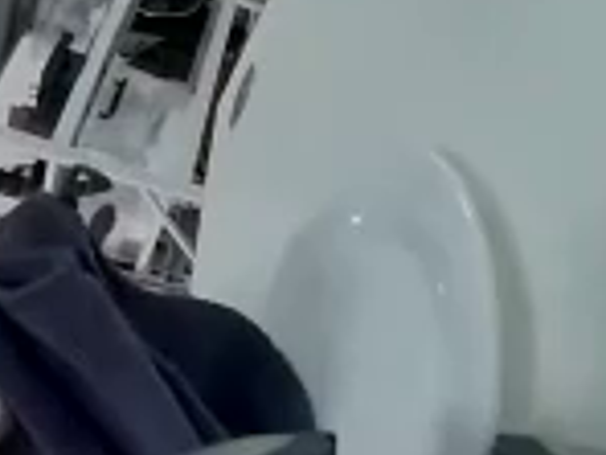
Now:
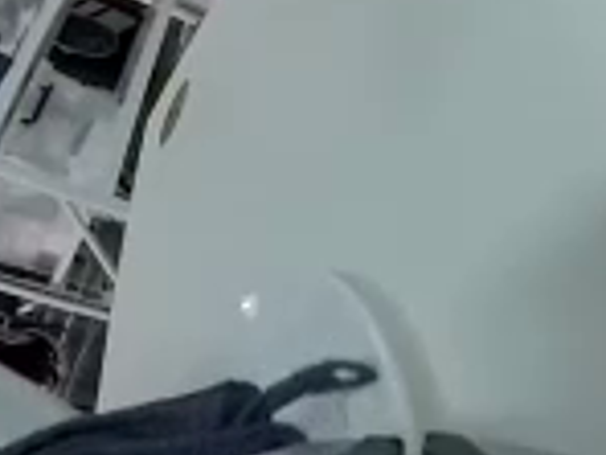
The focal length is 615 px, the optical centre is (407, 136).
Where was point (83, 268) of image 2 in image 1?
[165, 254]
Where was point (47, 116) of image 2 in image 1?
[123, 110]
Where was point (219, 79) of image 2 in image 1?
[285, 60]
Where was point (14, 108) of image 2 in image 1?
[91, 104]
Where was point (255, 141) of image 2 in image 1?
[323, 115]
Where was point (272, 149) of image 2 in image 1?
[339, 122]
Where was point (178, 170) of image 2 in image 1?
[251, 149]
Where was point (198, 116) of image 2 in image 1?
[268, 97]
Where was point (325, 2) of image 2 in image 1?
out of view
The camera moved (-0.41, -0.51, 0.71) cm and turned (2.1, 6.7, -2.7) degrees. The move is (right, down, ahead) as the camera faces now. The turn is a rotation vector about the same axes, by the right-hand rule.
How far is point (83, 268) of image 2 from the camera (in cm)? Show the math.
Same point in image 1: (165, 254)
Lens distortion: too large to triangulate
Depth by eye ≈ 203.7 cm
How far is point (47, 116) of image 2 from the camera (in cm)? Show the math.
Same point in image 1: (123, 110)
Lens distortion: too large to triangulate
Depth by eye ≈ 182.1 cm
